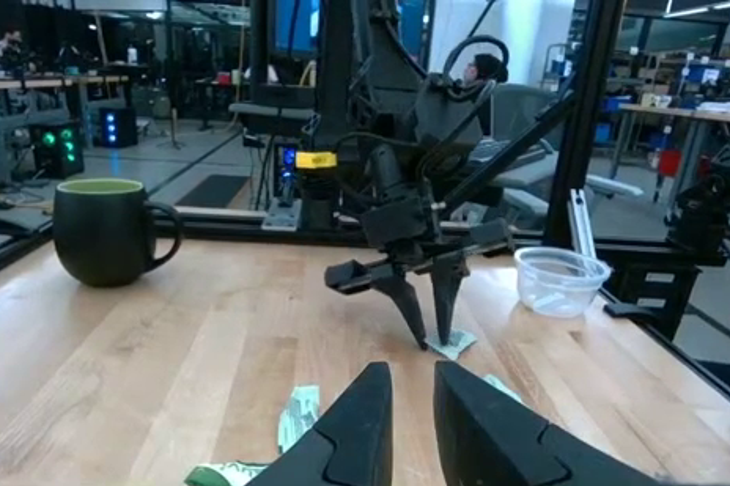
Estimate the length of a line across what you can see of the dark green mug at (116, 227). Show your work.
Physical size ≈ 11.8 cm
Edge pixels: (116, 180), (116, 285)
Size in pixels = 285 - 180 = 105 px
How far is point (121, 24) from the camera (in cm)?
428.6
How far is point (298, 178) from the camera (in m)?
0.734
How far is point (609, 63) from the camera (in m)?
0.688
